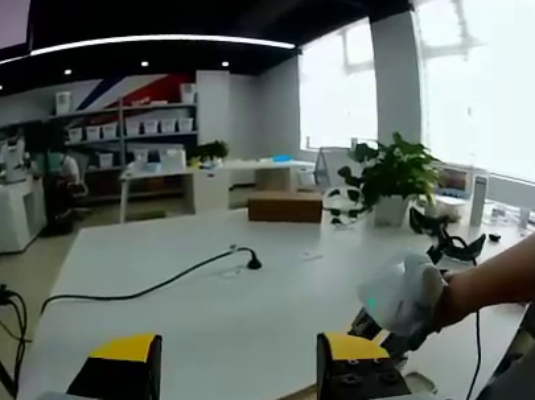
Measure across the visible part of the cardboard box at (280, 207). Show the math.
Real span ≈ 30.5 cm
Edge pixels: (247, 207), (321, 207)
Span in pixels = 321 - 247 = 74 px
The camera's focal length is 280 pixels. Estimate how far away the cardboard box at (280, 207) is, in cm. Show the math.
Depth = focal length * real span / span in pixels = 280 * 30.5 / 74 = 115.4 cm
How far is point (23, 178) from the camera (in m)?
3.202
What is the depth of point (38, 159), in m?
3.991
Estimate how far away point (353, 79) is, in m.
4.016
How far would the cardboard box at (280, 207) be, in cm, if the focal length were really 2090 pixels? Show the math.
Depth = focal length * real span / span in pixels = 2090 * 30.5 / 74 = 861.4 cm
